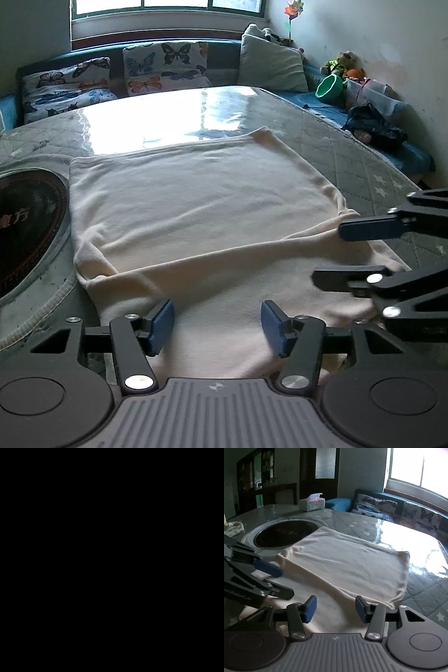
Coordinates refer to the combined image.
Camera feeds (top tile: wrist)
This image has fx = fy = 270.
<question>In the actual world, the quilted table at (378, 167) is how far from the cream garment at (201, 204)?</question>
<answer>Approximately 0.322 meters</answer>
<question>The quilted table at (378, 167) or the cream garment at (201, 204), farther from camera?</question>
<answer>The quilted table</answer>
<question>Would you say the spot at pixel (225, 299) lies more than 0.1 meters from where the camera is? Answer yes or no.</question>
<answer>Yes</answer>
